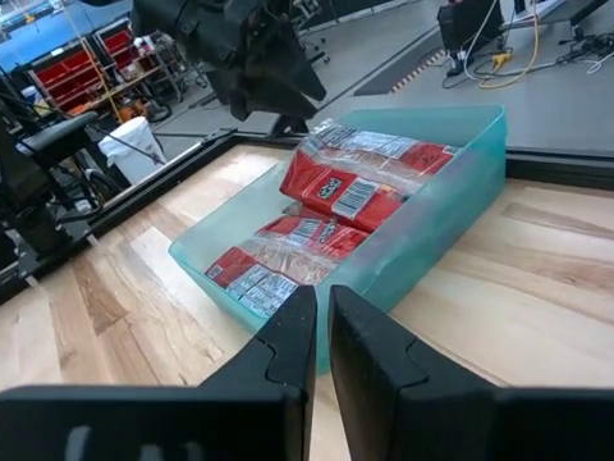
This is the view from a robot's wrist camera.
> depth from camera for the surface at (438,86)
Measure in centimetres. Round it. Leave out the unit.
320
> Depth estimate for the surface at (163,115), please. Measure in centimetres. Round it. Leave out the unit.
502
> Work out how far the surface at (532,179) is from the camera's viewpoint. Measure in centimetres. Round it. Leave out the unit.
36
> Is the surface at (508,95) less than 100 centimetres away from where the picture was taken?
no
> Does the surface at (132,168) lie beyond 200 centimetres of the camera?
yes
